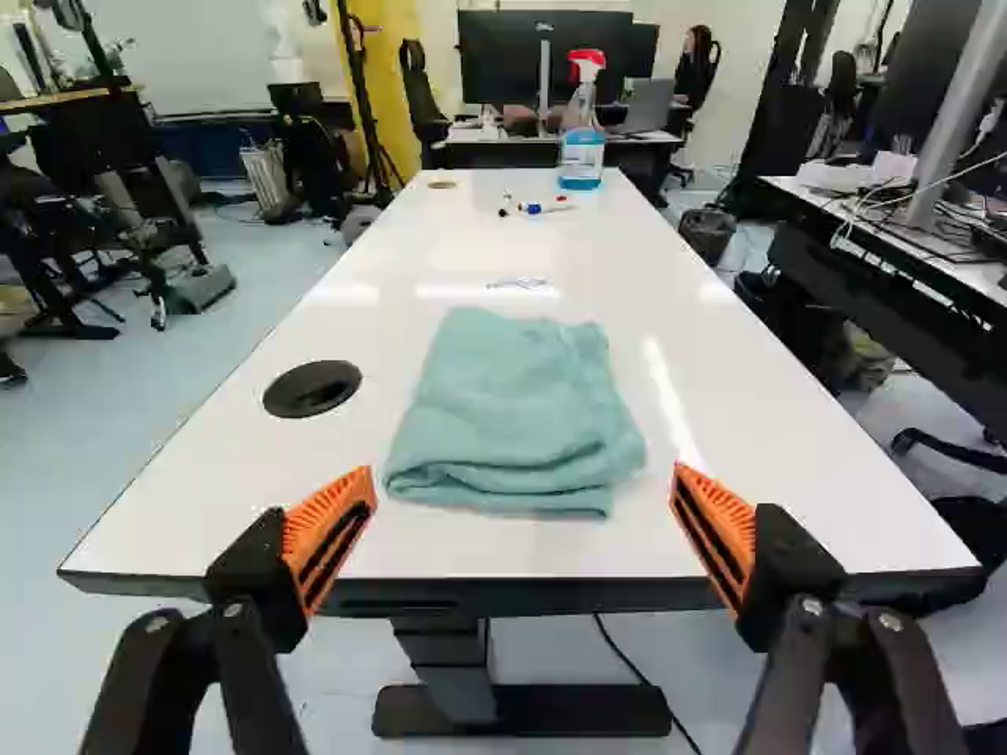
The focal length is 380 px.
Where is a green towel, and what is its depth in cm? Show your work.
Pixel: (520, 409)
Endpoints: (412, 400), (640, 431)
Size in pixels = sqrt((640 - 412)**2 + (431 - 400)**2) = 230 px
Physical size ~ 17.6 cm
Distance from the camera = focal length * physical size / size in pixels = 380 * 17.6 / 230 = 29.1 cm
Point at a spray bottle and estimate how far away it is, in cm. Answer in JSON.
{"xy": [582, 134], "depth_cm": 83.5}
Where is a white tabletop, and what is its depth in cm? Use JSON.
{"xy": [378, 543], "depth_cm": 21.0}
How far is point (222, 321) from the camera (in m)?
2.00
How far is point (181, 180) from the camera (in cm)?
292.6
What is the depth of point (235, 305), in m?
2.13
